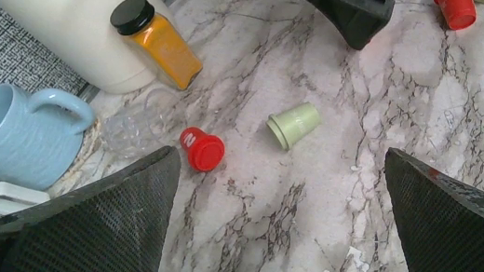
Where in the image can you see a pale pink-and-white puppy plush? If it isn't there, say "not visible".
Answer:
not visible
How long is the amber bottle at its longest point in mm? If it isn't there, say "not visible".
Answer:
approx. 109 mm
